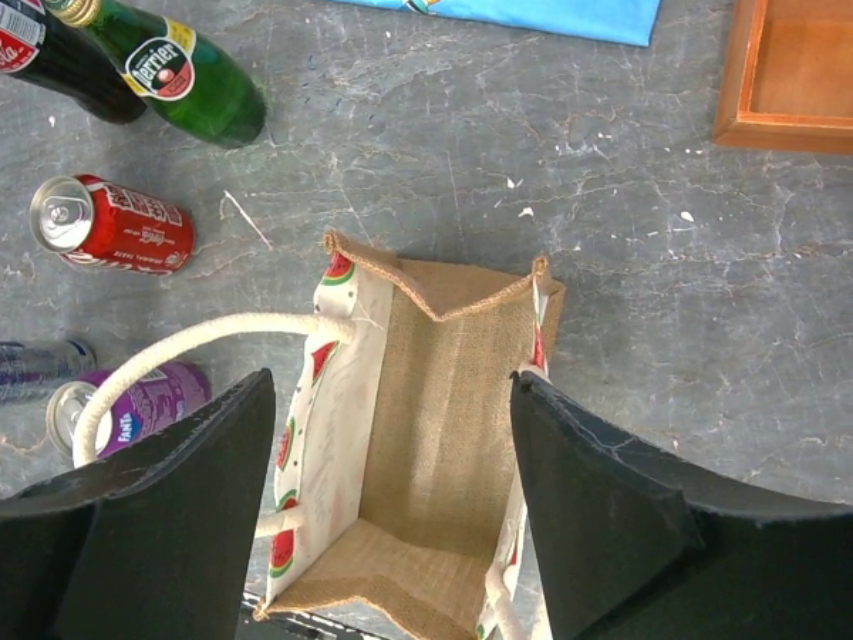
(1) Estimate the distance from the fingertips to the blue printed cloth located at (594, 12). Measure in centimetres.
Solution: Estimated at 37.4 centimetres.
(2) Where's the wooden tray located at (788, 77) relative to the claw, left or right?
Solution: My answer: right.
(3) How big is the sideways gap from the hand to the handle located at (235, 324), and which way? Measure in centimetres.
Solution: About 8.0 centimetres left.
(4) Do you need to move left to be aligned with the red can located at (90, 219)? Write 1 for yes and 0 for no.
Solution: 1
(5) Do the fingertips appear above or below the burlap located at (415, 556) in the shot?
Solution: In the shot, the fingertips are above the burlap located at (415, 556).
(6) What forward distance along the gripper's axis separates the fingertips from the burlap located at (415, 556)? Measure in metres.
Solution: About 0.028 metres along the axis.
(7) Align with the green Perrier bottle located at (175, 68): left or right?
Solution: I'd say left.
